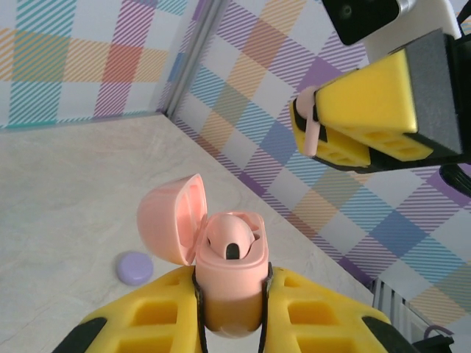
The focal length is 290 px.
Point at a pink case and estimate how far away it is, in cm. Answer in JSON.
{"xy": [175, 228], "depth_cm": 7.7}
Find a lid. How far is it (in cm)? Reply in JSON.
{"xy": [172, 212], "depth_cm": 7.7}
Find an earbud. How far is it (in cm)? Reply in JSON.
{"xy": [229, 235], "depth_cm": 7.6}
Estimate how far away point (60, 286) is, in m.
0.352
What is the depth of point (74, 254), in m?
0.391
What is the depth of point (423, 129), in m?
0.119
